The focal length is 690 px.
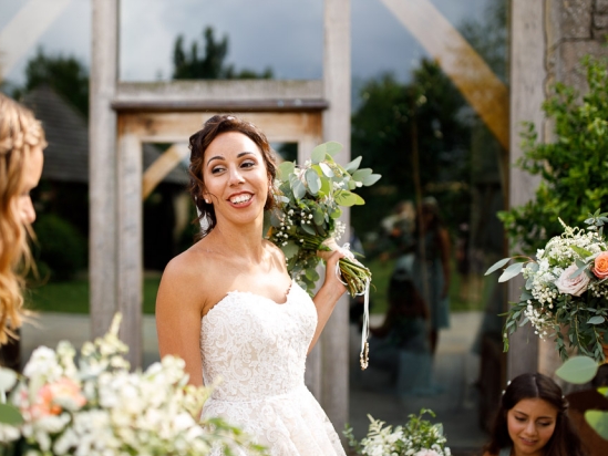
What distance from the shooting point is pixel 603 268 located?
7.58ft

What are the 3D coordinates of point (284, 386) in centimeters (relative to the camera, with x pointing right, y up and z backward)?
(-7, -58, -249)

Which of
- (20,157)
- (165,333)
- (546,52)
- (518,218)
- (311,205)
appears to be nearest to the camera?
(20,157)

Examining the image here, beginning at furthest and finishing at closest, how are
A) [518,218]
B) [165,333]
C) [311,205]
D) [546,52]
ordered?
[546,52], [518,218], [311,205], [165,333]

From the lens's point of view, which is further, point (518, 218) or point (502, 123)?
point (502, 123)

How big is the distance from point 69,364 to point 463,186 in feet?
11.4

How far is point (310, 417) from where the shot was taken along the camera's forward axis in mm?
2512

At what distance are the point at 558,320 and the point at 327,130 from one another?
209 cm

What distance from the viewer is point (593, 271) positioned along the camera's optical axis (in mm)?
2382

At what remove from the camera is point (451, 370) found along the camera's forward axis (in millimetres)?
4562

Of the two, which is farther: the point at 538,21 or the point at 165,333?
the point at 538,21

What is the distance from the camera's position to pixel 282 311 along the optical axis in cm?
248

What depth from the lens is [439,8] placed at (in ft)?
14.7

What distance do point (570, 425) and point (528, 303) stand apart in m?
0.80

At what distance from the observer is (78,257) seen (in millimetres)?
4630

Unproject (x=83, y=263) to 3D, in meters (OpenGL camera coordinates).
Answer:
(-1.50, -0.24, -4.60)

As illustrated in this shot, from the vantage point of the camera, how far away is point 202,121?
4.30 m

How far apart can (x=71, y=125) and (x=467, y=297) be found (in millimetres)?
2911

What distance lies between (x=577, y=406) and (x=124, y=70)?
3.25 m

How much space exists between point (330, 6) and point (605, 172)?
1927mm

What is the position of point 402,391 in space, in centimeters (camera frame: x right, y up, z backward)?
(65, -108, -455)

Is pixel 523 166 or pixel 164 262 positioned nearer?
pixel 523 166

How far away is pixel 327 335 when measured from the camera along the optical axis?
4.26m
